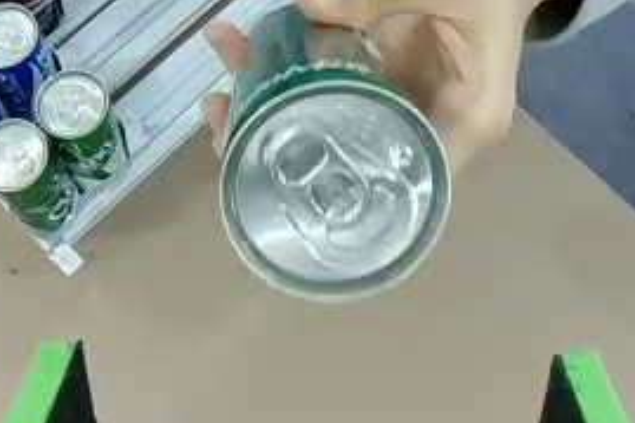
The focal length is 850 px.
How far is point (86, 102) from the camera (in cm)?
57.2
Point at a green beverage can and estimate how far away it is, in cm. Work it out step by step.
Position in the image: (12, 157)
Edges: (2, 197), (53, 158)
Apparent size = √((53 - 2)² + (197 - 158)²) = 64 px
Real size ≈ 4.4 cm
Depth = focal length · real size / apparent size = 850 · 4.4 / 64 = 58.4 cm
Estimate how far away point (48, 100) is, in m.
0.571
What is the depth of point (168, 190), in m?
0.698
